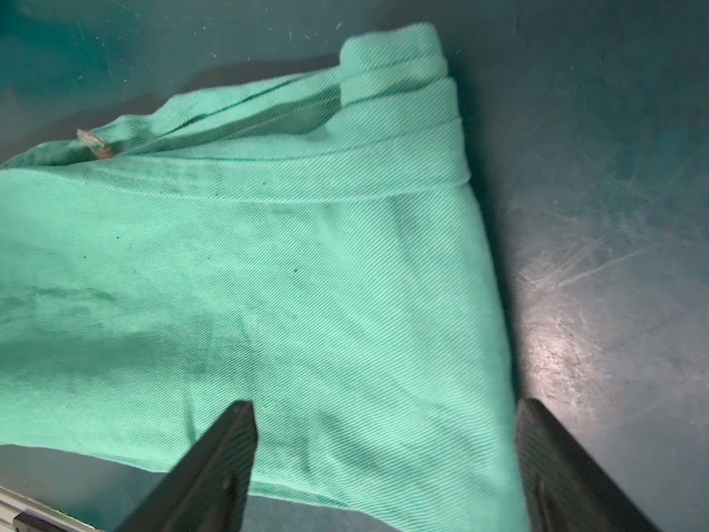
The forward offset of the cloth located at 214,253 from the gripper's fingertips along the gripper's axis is 14 cm.
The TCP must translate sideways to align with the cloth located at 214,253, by 9 cm left.
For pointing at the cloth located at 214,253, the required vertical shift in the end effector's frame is down.
